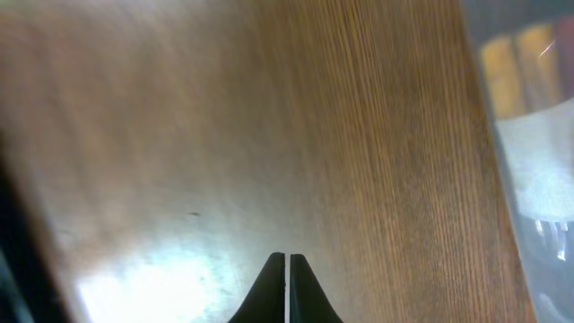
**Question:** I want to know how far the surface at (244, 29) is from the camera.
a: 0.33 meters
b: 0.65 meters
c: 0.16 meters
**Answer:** c: 0.16 meters

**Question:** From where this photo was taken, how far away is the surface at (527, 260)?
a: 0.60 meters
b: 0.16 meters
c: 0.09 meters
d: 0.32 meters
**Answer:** b: 0.16 meters

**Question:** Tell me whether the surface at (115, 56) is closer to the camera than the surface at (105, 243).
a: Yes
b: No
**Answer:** a: Yes

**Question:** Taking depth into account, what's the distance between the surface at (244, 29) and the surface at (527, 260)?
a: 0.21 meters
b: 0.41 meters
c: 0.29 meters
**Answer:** a: 0.21 meters

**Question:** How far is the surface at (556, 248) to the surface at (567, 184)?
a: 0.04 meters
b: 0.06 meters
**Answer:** a: 0.04 meters

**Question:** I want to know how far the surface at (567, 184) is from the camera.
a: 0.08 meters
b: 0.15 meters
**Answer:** b: 0.15 meters

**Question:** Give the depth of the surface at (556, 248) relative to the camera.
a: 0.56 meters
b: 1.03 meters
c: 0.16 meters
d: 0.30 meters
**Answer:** c: 0.16 meters

